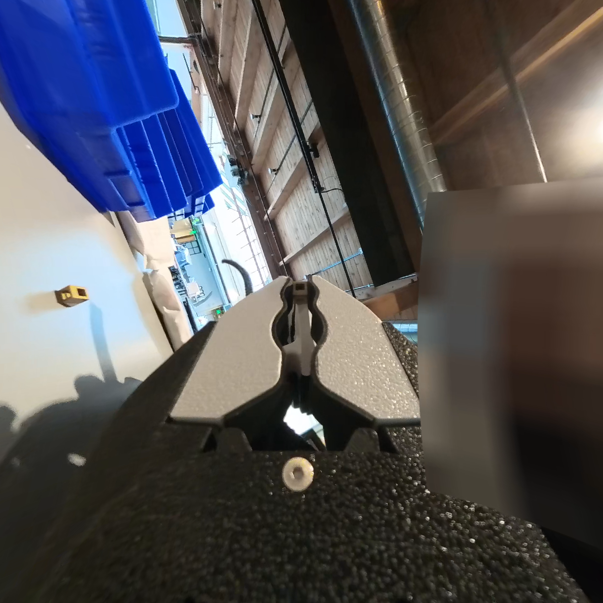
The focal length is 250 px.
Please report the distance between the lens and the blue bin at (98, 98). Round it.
18 cm
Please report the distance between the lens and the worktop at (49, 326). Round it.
13 cm
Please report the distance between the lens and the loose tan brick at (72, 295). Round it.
14 cm
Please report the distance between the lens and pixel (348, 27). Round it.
239 cm
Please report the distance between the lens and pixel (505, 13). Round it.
182 cm
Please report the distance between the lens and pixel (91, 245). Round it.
23 cm
